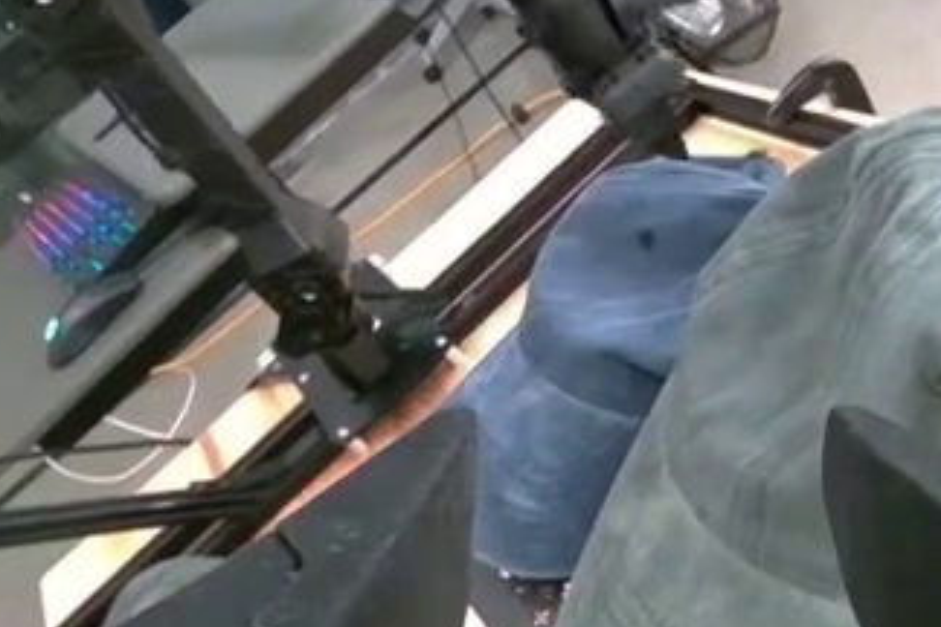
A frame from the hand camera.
[request] Is the hat at <910, 300> less than 40 cm from where the fingers end?
(A) Yes
(B) No
[reply] A
